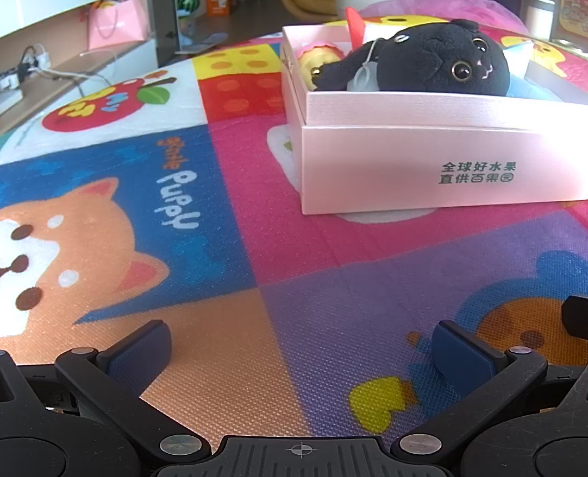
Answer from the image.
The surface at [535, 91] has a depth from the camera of 230 mm.
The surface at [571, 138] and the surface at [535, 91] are 50 mm apart.
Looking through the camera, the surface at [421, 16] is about 579 mm away.
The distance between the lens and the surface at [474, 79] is 194 mm.
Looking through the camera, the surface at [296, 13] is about 1794 mm away.
